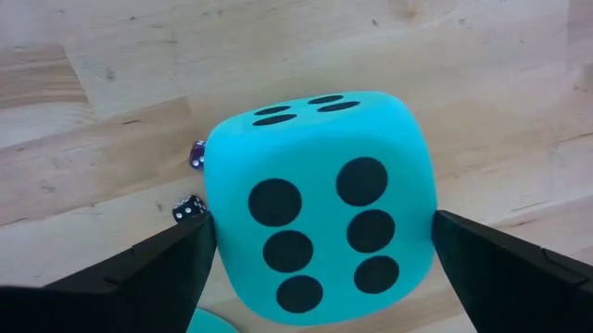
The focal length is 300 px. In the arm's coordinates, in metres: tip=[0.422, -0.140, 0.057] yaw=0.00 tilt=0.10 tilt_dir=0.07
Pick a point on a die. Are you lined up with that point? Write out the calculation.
Die: at (320, 178)
Going straight down, the gripper lands at: (326, 221)
Offset right in the picture: about -0.003 m
Offset up in the picture: about 0.017 m
Picture right, in the arm's axes = (cos(yaw), sin(yaw)) = (cos(0.00), sin(0.00)) = (1.000, 0.000)
Picture up, in the arm's axes = (-sin(yaw), cos(yaw)) = (0.000, 1.000)
Move = offset right * picture right + offset up * picture up = -0.003 * (1.000, 0.000) + 0.017 * (0.000, 1.000) = (-0.003, 0.017) m
New position = tip + move = (0.422, -0.140) + (-0.003, 0.017) = (0.419, -0.123) m
Distance to move = sqrt((-0.003)^2 + 0.017^2) = 0.017 m
Lined up (within 0.02 m)? 0.017 < 0.02, so yes
